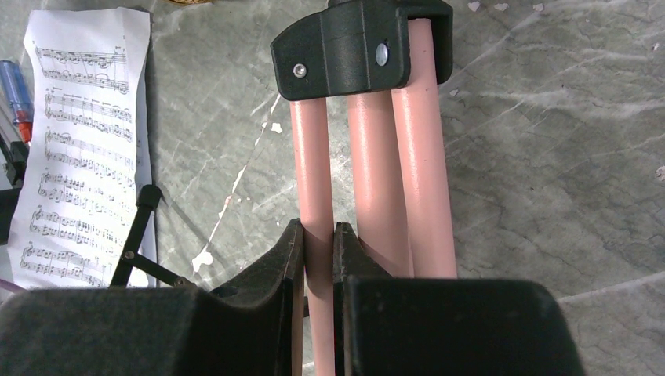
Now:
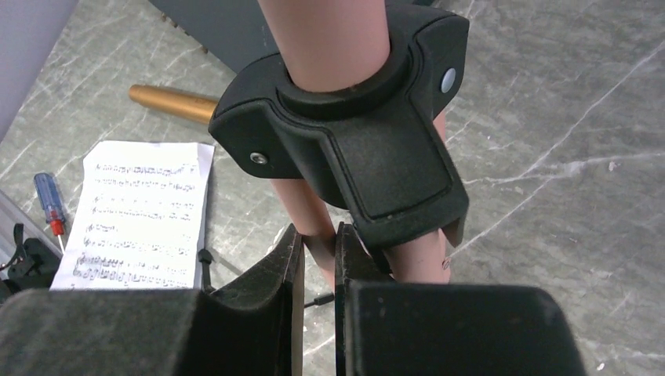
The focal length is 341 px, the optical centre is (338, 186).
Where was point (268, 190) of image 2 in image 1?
[223, 98]
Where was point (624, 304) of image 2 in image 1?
out of view
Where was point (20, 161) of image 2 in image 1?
out of view
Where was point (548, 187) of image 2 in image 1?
out of view
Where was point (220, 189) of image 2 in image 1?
[164, 92]
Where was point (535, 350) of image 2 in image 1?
on the gripper
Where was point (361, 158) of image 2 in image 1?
moved
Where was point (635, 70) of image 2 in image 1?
out of view
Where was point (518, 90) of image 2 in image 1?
out of view
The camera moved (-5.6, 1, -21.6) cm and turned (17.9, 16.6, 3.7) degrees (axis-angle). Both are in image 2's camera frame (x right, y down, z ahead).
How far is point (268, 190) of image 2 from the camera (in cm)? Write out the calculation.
Match in image 1: (223, 98)
Lens distortion: small
Without the rotation = (223, 98) rotated by (-17.9, -16.6, -3.7) degrees = (100, 214)
Parallax in x = 100 - 268 = -168 px
Pixels from centre = 100 - 338 = -238 px
Depth = (focal length × move right - pixels from centre × move ahead) / parallax = (341 × (-5.6) - (-238) × (-21.6)) / (-168) = (-1909.6 - 5140.8) / (-168) = -7050.4 / (-168) = 42.0 cm
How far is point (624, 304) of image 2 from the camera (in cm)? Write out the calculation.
Match in image 1: out of view, so can't triangulate
Depth by eye ≈ 31.1 cm
